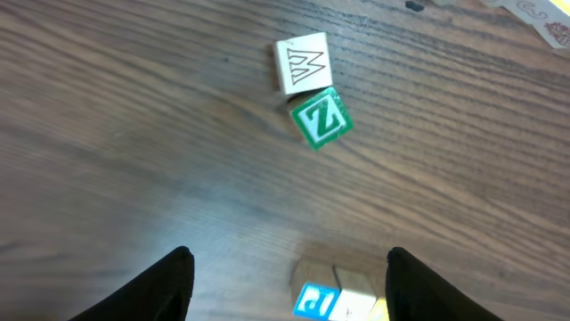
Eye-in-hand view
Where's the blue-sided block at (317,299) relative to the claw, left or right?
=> right
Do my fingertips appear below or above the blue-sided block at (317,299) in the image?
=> Above
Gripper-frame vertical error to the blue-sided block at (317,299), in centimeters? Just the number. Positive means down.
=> +11.8
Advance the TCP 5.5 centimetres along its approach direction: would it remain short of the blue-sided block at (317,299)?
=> Yes
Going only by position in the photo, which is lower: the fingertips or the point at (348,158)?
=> The fingertips
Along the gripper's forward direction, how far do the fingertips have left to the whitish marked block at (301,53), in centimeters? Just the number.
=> 10.3
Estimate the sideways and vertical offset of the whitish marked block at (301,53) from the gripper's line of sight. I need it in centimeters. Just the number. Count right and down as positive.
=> +0.9, -5.5
